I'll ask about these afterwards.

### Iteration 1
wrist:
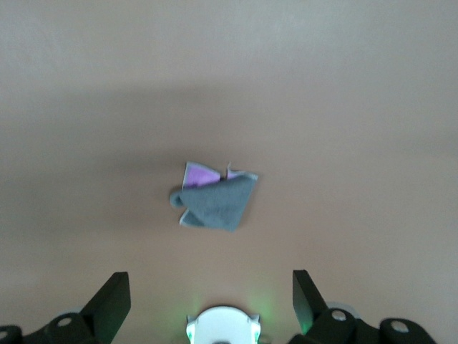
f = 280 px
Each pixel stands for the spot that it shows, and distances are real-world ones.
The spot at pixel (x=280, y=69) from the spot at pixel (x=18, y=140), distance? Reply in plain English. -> distance from the spot at pixel (x=280, y=69) to the spot at pixel (x=18, y=140) is roughly 50.7 cm
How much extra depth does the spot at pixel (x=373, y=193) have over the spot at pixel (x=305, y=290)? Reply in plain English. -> In this image, the spot at pixel (x=373, y=193) is behind the spot at pixel (x=305, y=290) by roughly 44.0 cm.

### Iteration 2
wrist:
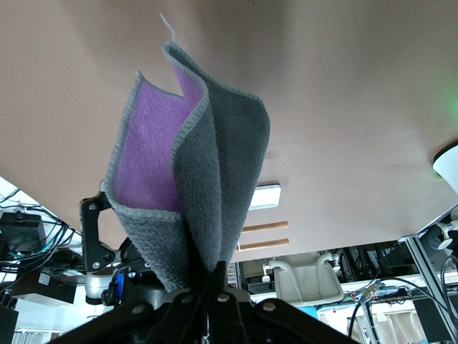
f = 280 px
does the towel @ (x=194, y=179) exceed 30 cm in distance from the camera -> no
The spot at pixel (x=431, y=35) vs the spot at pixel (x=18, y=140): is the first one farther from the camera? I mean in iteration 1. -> no
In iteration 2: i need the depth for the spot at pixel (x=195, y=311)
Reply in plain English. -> The distance between the lens and the spot at pixel (x=195, y=311) is 10.8 cm.
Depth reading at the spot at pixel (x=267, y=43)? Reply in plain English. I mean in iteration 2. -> The spot at pixel (x=267, y=43) has a depth from the camera of 37.3 cm.
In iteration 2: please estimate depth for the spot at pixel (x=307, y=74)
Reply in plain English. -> Along the camera's viewing axis, the spot at pixel (x=307, y=74) is 42.3 cm out.
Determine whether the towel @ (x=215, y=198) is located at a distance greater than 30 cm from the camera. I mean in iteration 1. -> yes
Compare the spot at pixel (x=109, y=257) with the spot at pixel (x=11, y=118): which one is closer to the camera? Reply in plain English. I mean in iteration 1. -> Looking at the spot at pixel (x=109, y=257) and the spot at pixel (x=11, y=118), the camera sits closer to the spot at pixel (x=11, y=118).
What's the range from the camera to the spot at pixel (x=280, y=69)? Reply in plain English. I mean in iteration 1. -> The spot at pixel (x=280, y=69) appears at a camera distance of 47.2 cm.
